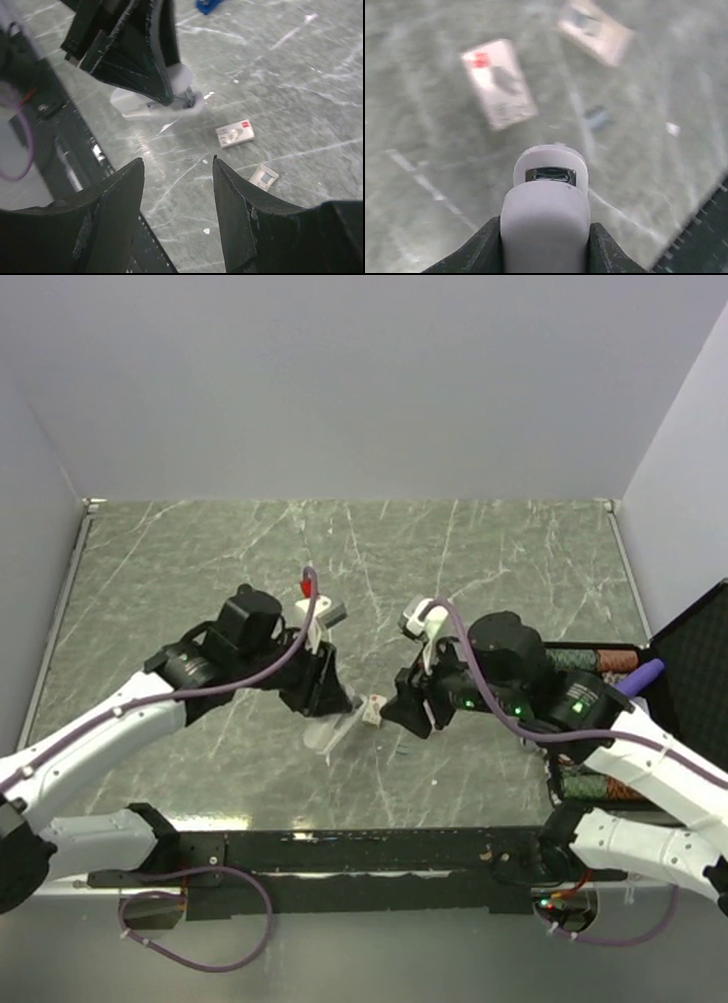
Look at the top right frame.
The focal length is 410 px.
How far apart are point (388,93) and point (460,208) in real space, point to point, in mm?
86

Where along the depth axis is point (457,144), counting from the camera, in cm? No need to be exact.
27

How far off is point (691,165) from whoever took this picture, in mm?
349

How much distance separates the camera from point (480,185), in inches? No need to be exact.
11

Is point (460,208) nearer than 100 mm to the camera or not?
No.

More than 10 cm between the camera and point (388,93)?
Yes.

